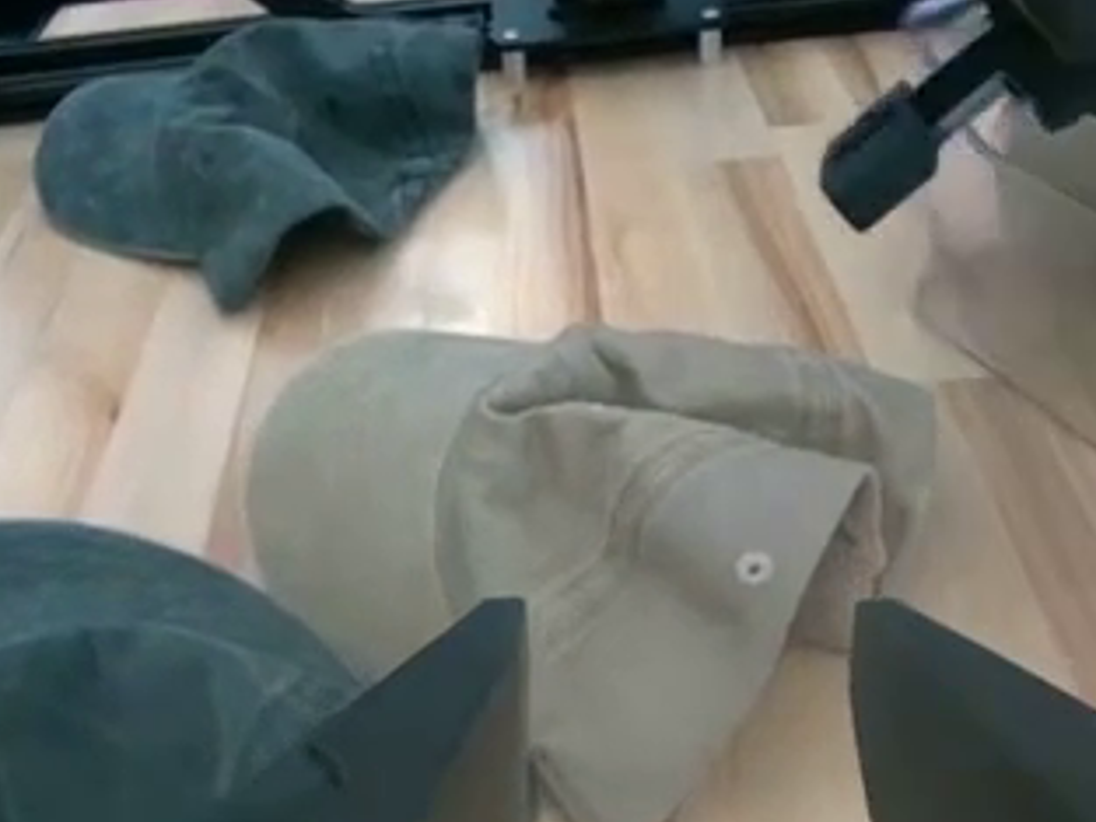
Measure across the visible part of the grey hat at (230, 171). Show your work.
Physical size ≈ 19.4 cm
Edge pixels: (63, 232), (475, 83)
Size in pixels = √((475 - 63)² + (232 - 83)²) = 438 px
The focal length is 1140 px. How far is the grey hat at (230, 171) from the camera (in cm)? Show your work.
Distance from the camera = focal length × physical size / size in pixels = 1140 × 19.4 / 438 = 50.5 cm
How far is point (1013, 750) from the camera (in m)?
0.076
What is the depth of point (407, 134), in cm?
51.9
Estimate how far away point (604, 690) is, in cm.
28.2
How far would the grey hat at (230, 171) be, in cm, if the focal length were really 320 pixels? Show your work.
Distance from the camera = focal length × physical size / size in pixels = 320 × 19.4 / 438 = 14.2 cm
